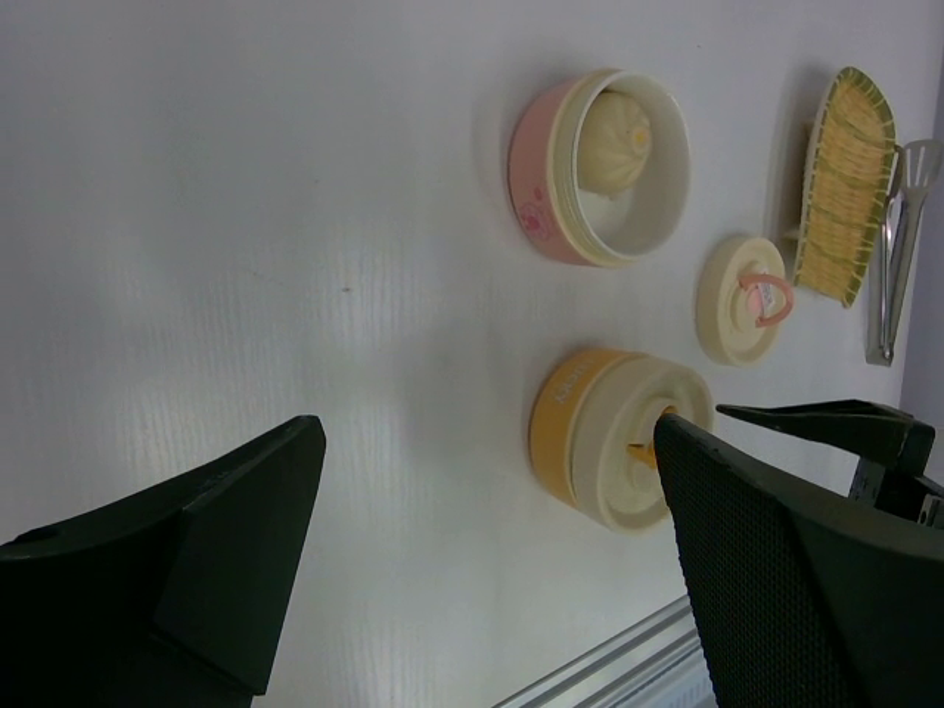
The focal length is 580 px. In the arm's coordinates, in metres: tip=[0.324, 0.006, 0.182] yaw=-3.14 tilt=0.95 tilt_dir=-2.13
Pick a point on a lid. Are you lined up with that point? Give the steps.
Lid: pixel (745, 295)
Going straight down, the gripper lands at: (286, 364)
Offset right in the image ~ 0.391 m
Offset up in the image ~ 0.030 m
Image right, in the arm's axes = (cos(yaw), sin(yaw)) = (cos(-3.14), sin(-3.14)) = (-1.000, -0.002)
Image up, in the arm's axes = (-sin(yaw), cos(yaw)) = (0.002, -1.000)
Move = offset right * image right + offset up * image up = 0.391 * (-1.000, -0.002) + 0.030 * (0.002, -1.000) = (-0.391, -0.031) m
New position = tip + move = (0.324, 0.006) + (-0.391, -0.031) = (-0.067, -0.025) m
Distance to move = sqrt((-0.391)**2 + (-0.031)**2) = 0.392 m
Lined up (within 0.02 m)? 0.392 >= 0.02, so no
